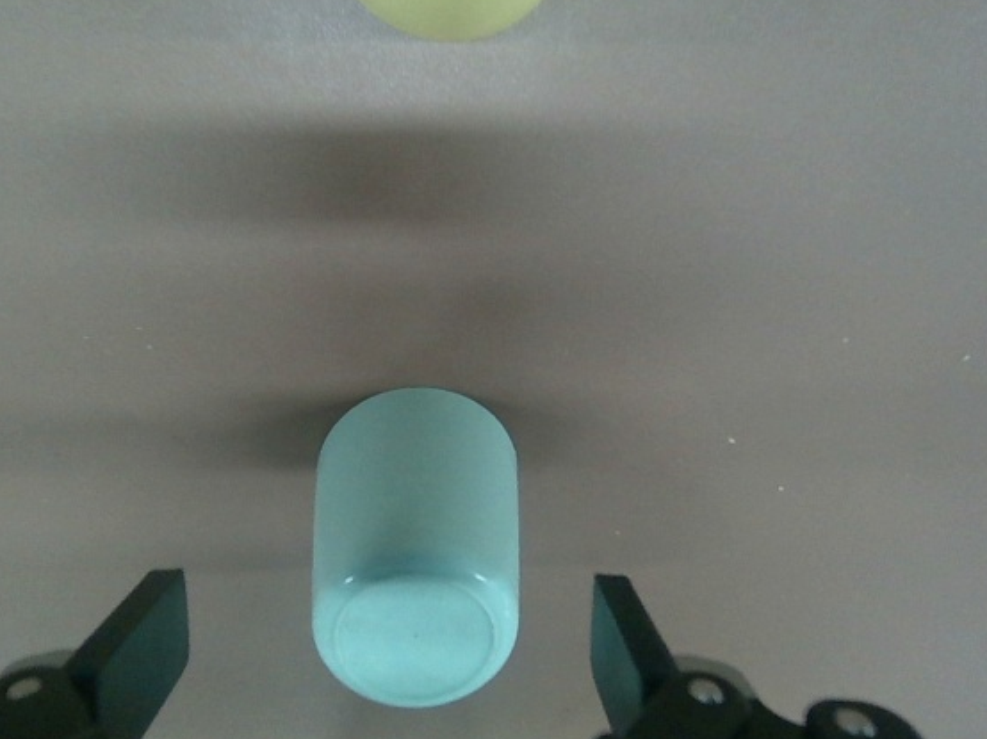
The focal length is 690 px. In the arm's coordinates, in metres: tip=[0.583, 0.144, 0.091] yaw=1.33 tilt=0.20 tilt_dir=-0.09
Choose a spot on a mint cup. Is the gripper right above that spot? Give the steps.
Mint cup: pixel (416, 551)
Going straight down, the gripper lands at: (398, 554)
Offset right in the image ≈ 0.004 m
Offset up in the image ≈ 0.001 m
Image right, in the arm's axes = (cos(yaw), sin(yaw)) = (cos(1.33), sin(1.33)) = (0.238, 0.971)
Image up, in the arm's axes = (-sin(yaw), cos(yaw)) = (-0.971, 0.238)
Move = offset right × image right + offset up × image up = 0.004 × (0.238, 0.971) + 0.001 × (-0.971, 0.238) = (0.000, 0.004) m
Goal = tip + move = (0.583, 0.144) + (0.000, 0.004) = (0.583, 0.148) m
Distance to move = √(0.000² + 0.004²) = 0.004 m
Lined up (within 0.02 m)? 0.004 < 0.02, so yes
